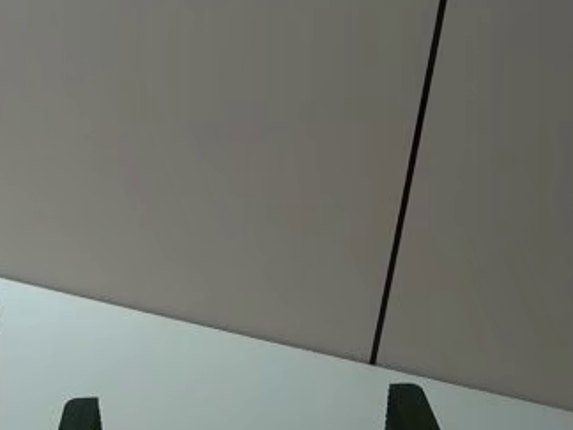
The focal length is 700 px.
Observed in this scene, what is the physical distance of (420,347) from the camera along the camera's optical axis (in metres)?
0.508

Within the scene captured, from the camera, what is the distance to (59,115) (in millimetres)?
513

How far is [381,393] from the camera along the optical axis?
0.493 m

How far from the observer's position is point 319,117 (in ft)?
1.533

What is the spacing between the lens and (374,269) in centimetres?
49.6

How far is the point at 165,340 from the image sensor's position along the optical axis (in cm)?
51.6

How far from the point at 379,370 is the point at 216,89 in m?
0.235

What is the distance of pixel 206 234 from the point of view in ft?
1.701

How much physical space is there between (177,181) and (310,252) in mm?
110

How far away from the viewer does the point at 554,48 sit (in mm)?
418

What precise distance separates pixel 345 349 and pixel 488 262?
123mm

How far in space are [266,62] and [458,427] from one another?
27.4cm

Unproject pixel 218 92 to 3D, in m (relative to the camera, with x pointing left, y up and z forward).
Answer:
(0.047, 0.084, 0.478)

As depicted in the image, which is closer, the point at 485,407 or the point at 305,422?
the point at 305,422

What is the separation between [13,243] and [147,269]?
122 millimetres

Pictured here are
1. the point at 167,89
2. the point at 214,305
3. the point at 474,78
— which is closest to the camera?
the point at 474,78

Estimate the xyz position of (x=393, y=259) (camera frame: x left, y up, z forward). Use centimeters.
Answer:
(-7.3, -3.1, 49.2)

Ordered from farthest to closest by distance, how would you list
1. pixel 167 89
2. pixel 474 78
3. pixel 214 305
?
1. pixel 214 305
2. pixel 167 89
3. pixel 474 78

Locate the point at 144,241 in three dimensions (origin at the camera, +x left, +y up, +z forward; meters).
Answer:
(0.110, -0.021, 0.533)

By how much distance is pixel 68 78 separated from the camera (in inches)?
19.73

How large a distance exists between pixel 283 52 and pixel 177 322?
224mm

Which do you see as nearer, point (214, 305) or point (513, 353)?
point (513, 353)
